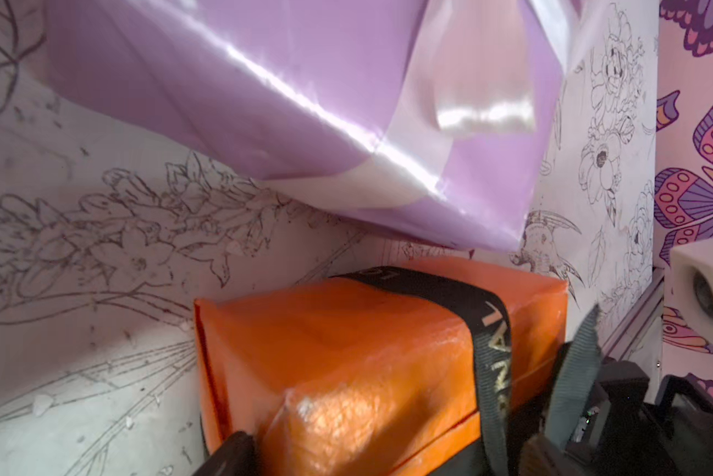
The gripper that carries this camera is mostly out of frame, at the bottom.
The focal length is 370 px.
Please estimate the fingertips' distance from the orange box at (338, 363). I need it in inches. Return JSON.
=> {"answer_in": 1}
